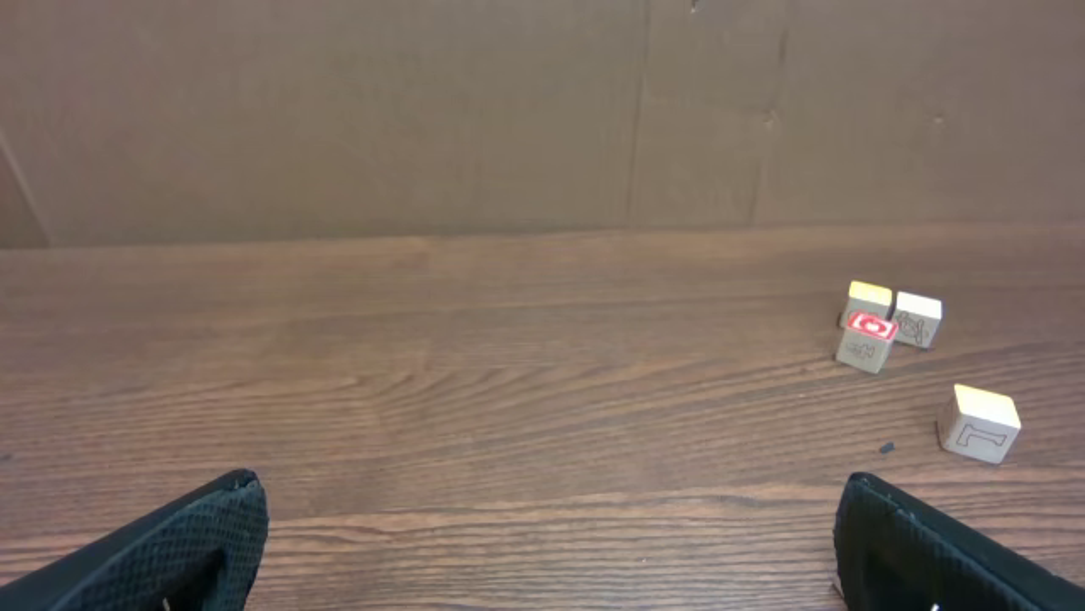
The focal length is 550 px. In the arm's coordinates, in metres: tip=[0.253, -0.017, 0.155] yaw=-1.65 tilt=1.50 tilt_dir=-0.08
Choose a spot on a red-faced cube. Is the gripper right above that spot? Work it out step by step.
Red-faced cube: at (865, 348)
Going straight down, the gripper lands: below the picture
Offset right in the picture ≈ 0.235 m
Offset up in the picture ≈ 0.260 m
Picture right, in the arm's axes = (cos(yaw), sin(yaw)) = (cos(-1.65), sin(-1.65)) = (-0.079, -0.997)
Picture up, in the arm's axes = (-sin(yaw), cos(yaw)) = (0.997, -0.079)
Move = offset right * picture right + offset up * picture up = 0.235 * (-0.079, -0.997) + 0.260 * (0.997, -0.079) = (0.241, -0.255) m
Target = tip + move = (0.253, -0.017) + (0.241, -0.255) = (0.494, -0.272) m
Distance to move = sqrt(0.241^2 + (-0.255)^2) = 0.351 m
Lined up (within 0.02 m)? 0.351 >= 0.02, so no
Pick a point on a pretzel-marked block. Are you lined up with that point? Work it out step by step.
Pretzel-marked block: at (977, 418)
Going straight down, the gripper lands: below the picture
Offset right in the picture ≈ 0.254 m
Offset up in the picture ≈ 0.175 m
Picture right, in the arm's axes = (cos(yaw), sin(yaw)) = (cos(-1.65), sin(-1.65)) = (-0.079, -0.997)
Picture up, in the arm's axes = (-sin(yaw), cos(yaw)) = (0.997, -0.079)
Move = offset right * picture right + offset up * picture up = 0.254 * (-0.079, -0.997) + 0.175 * (0.997, -0.079) = (0.154, -0.267) m
Target = tip + move = (0.253, -0.017) + (0.154, -0.267) = (0.407, -0.284) m
Distance to move = sqrt(0.154^2 + (-0.267)^2) = 0.308 m
Lined up (within 0.02 m)? 0.308 >= 0.02, so no
